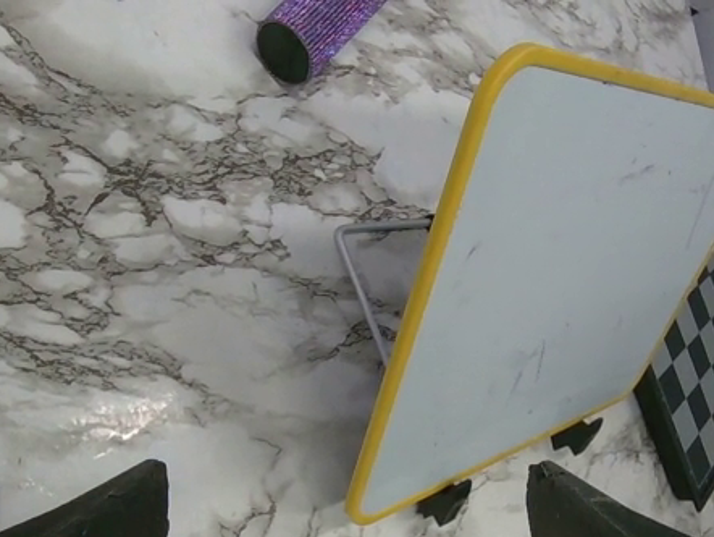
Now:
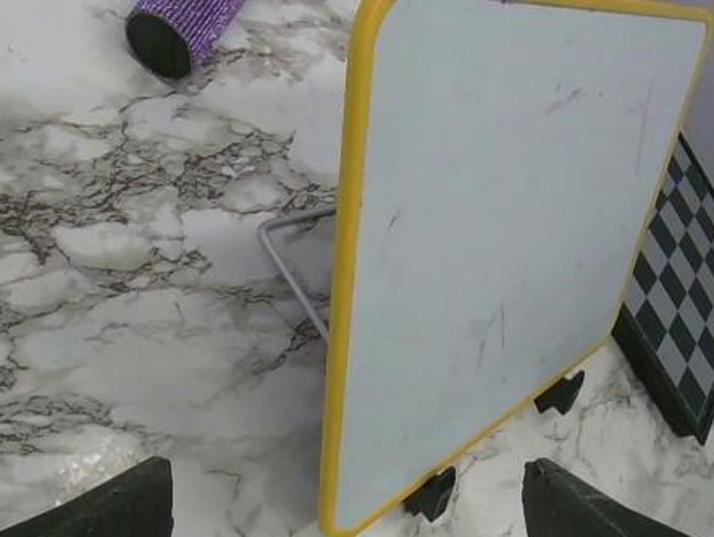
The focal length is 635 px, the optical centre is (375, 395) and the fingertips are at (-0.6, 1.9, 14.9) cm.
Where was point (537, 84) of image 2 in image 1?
[617, 156]
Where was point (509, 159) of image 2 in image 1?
[579, 216]
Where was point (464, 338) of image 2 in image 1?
[505, 366]
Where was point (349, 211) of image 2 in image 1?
[439, 236]
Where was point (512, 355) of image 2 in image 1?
[542, 390]
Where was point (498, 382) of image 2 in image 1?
[524, 412]
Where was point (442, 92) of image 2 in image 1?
[538, 150]
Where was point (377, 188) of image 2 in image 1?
[465, 221]
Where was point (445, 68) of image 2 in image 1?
[545, 130]
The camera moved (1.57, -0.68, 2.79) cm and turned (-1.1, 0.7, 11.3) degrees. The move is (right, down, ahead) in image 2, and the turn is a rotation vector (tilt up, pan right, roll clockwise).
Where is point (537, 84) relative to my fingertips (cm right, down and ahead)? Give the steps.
In image 1: (617, 156)
Lens distortion: small, but the point shifts too little to triangulate reliably
Estimated depth ≈ 23.7 cm
Right of the camera = (x - centre x) * depth / focal length = (537 - 375) * 23.7 / 635 = 6.0 cm
Down from the camera = (y - centre y) * depth / focal length = (84 - 395) * 23.7 / 635 = -11.6 cm
From the fingertips = (right, down, depth) - fingertips = (6.0, -11.6, 23.7) - (-0.6, 1.9, 14.9) = (6.6, -13.5, 8.8) cm
Between the fingers? no
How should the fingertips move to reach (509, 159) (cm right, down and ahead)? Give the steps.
In image 1: (579, 216)
Lens distortion: small
Without the rotation = (579, 216) rotated by (1.1, -0.7, -11.3) degrees = (531, 168)
Disparity in x = 531 - 509 = 22 px
Pixels from centre = 531 - 375 = 156 px
Depth = (focal length * move right - pixels from centre * move ahead) / disparity = (635 * 1.57 - 156 * 2.79) / 22 = (996.95 - 435.24) / 22 = 561.71 / 22 = 25.5 cm
Right of the camera = (x - centre x) * depth / focal length = (509 - 375) * 25.5 / 635 = 5.4 cm
Down from the camera = (y - centre y) * depth / focal length = (159 - 395) * 25.5 / 635 = -9.5 cm
From the fingertips = (right, down, depth) - fingertips = (5.4, -9.5, 25.5) - (-0.6, 1.9, 14.9) = (6.0, -11.4, 10.6) cm
Between the fingers? no
